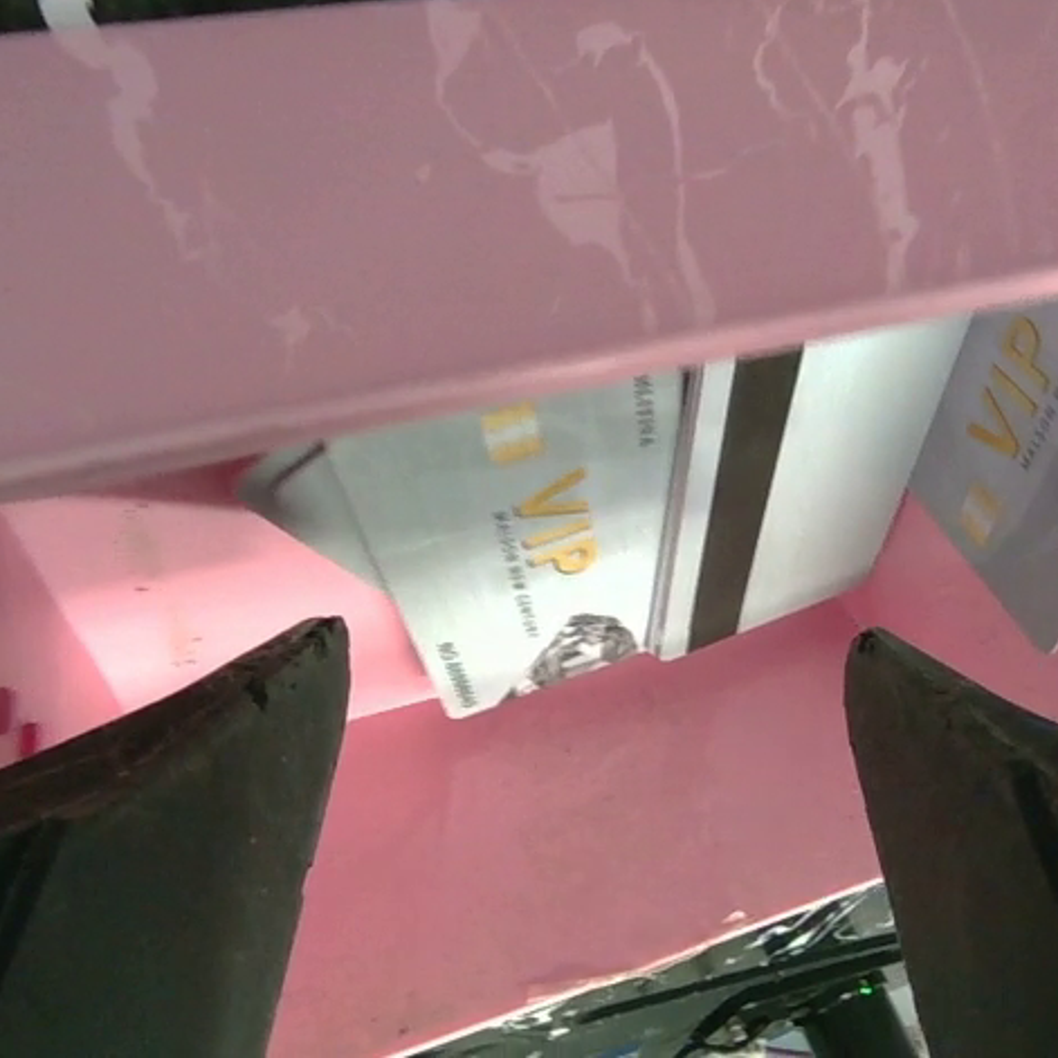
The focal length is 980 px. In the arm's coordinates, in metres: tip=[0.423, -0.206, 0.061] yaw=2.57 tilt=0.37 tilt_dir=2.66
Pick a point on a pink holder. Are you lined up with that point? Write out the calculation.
Pink holder: at (90, 259)
Where the gripper would land: (531, 514)
Gap right in the picture ≈ -0.044 m
Gap up in the picture ≈ 0.080 m
Picture right, in the arm's axes = (cos(yaw), sin(yaw)) = (cos(2.57), sin(2.57)) = (-0.841, 0.541)
Picture up, in the arm's axes = (-sin(yaw), cos(yaw)) = (-0.541, -0.841)
Move = gap right × picture right + gap up × picture up = -0.044 × (-0.841, 0.541) + 0.080 × (-0.541, -0.841) = (-0.006, -0.091) m
New position = tip + move = (0.423, -0.206) + (-0.006, -0.091) = (0.417, -0.297) m
Length of the move = √((-0.006)² + (-0.091)²) = 0.091 m
Lined up (within 0.02 m)? 0.091 ≥ 0.02, so no
